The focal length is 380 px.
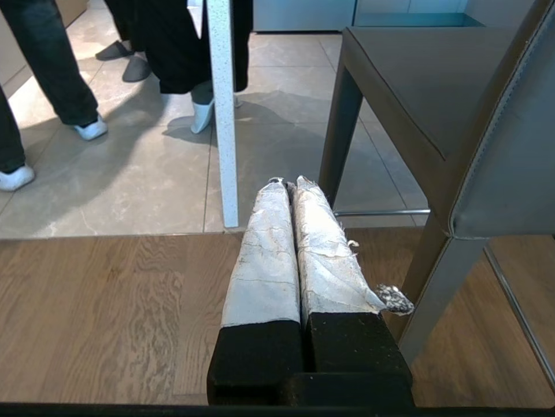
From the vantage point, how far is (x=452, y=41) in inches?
21.10

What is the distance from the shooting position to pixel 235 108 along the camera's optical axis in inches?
61.40

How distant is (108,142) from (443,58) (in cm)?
118.8

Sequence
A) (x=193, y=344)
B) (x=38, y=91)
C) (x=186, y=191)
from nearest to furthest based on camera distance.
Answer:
(x=193, y=344)
(x=186, y=191)
(x=38, y=91)

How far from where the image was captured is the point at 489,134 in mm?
259

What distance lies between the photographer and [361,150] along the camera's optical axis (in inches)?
53.43

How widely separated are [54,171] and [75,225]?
296mm

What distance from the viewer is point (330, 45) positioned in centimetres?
215.3

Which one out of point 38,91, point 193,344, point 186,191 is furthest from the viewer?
point 38,91

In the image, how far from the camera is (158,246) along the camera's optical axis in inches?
38.48

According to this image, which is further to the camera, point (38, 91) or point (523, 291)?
point (38, 91)

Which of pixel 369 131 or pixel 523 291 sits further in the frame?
pixel 369 131

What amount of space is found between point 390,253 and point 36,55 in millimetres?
1193

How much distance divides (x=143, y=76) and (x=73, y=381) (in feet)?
4.767

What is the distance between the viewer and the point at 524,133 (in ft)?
0.821

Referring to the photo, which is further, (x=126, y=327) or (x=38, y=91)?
(x=38, y=91)

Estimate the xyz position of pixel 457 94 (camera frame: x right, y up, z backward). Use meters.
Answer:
(0.191, 0.120, -0.408)

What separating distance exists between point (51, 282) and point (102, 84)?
114.5 centimetres

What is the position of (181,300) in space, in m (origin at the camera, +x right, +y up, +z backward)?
(-0.223, -0.216, -0.859)

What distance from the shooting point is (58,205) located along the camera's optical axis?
106.4 centimetres

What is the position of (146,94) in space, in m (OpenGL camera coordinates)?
(-0.583, 0.506, -1.640)

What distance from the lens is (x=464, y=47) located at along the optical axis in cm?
51.6

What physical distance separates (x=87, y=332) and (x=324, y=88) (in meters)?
1.404
